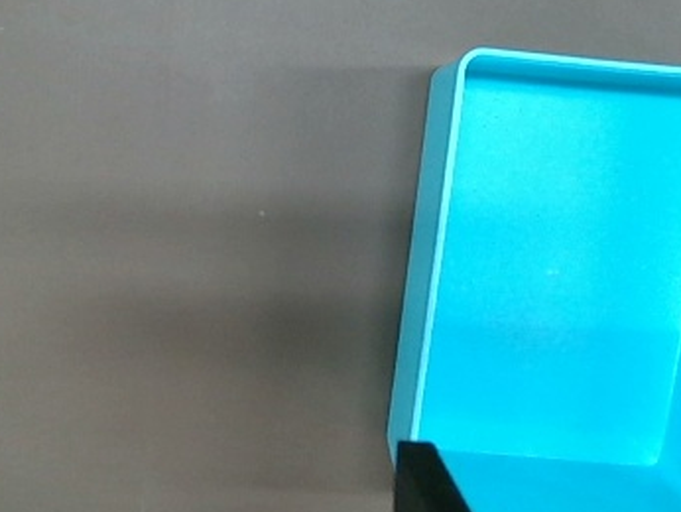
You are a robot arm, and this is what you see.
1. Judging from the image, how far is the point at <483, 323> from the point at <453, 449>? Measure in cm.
I'd say 10.5 centimetres.
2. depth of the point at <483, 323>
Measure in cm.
Close to 62.0 centimetres.
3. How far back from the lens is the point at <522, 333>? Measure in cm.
The depth is 62.6 centimetres.
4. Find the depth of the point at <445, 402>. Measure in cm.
That's 63.1 centimetres.
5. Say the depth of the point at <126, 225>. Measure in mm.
565 millimetres or so.
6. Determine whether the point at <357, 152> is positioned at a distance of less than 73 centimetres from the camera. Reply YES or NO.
YES
